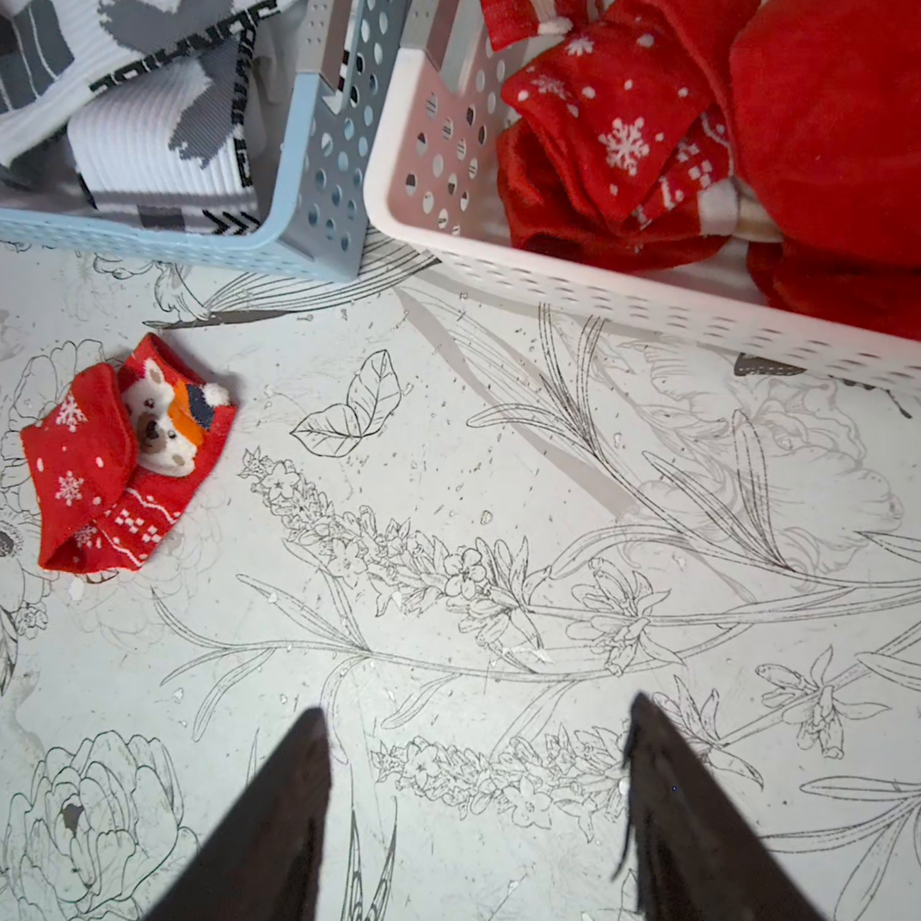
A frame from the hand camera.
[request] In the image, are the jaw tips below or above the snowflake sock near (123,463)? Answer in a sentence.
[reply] In the image, the jaw tips are below the snowflake sock near (123,463).
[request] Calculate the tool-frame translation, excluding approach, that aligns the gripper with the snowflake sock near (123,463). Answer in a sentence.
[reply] It's 18.5 centimeters to the left and 6.8 centimeters down.
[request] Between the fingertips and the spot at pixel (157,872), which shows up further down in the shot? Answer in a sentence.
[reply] The spot at pixel (157,872) is further down in the shot.
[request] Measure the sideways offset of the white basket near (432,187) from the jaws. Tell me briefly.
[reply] 2.0 centimeters to the left or so.
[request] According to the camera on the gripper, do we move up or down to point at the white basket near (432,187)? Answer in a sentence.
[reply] It's up.
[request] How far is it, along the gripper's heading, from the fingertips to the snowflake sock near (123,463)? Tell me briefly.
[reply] Roughly 19.3 centimeters ahead of the tips.
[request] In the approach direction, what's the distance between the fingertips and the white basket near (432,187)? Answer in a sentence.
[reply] I'd say 18.5 centimeters.
